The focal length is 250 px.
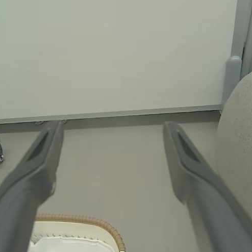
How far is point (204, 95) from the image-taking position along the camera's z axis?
2.537 ft

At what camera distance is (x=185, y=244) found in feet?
1.808

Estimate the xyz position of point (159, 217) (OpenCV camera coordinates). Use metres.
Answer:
(0.076, 0.209, 0.603)

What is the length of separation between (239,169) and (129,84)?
1.403ft

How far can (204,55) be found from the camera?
695mm

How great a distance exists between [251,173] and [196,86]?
42.2 cm

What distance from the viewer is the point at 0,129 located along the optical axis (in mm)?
933

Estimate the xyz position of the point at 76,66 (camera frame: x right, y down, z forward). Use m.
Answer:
(-0.144, -0.176, 0.720)

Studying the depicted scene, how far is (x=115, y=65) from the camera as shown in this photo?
2.358 feet

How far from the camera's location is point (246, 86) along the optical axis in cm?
44.4

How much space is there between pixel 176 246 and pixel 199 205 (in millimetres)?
530

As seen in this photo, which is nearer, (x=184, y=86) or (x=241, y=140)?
(x=241, y=140)

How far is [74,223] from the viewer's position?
17.89 inches

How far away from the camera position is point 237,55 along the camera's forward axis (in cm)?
69.5

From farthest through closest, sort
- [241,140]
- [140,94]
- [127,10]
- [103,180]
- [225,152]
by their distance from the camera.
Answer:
1. [140,94]
2. [103,180]
3. [127,10]
4. [225,152]
5. [241,140]

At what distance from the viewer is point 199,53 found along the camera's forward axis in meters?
0.693

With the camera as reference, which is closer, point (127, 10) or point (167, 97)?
point (127, 10)

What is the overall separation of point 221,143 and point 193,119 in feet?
1.198

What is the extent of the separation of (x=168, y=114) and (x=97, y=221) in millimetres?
542

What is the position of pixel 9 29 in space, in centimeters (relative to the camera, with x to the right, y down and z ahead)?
(-32.4, -26.9, 65.6)

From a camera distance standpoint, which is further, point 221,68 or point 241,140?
point 221,68

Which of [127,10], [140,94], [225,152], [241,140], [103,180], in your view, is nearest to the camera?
[241,140]

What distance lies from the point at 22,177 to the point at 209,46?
69.3cm
